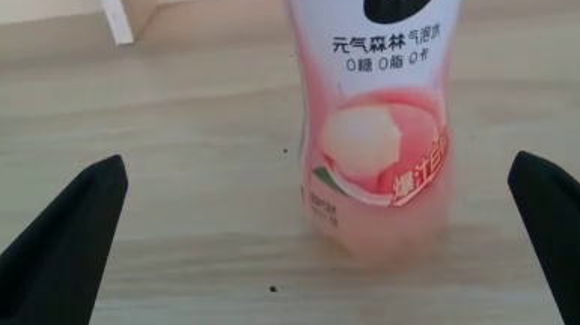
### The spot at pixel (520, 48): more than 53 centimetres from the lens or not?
No

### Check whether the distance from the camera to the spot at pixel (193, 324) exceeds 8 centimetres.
Yes

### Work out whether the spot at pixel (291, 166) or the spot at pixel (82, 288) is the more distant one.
The spot at pixel (291, 166)

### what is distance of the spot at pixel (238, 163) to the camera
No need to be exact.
29 centimetres

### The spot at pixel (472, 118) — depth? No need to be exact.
29 centimetres

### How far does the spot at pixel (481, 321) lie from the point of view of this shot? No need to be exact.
19 centimetres

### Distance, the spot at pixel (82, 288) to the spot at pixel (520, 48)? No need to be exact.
34 centimetres

